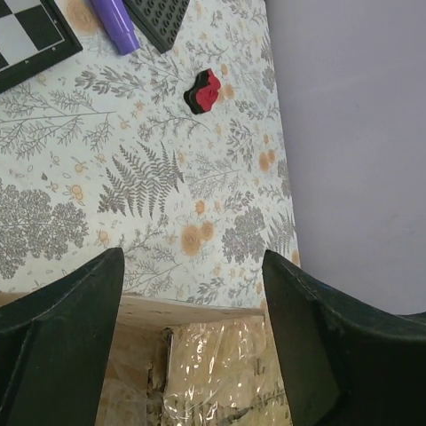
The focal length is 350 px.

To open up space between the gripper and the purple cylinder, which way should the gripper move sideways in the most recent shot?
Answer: right
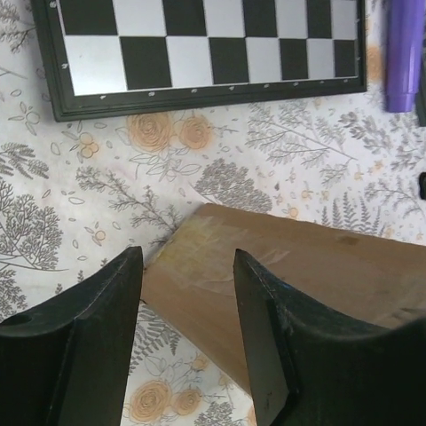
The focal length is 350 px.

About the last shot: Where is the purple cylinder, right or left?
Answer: right
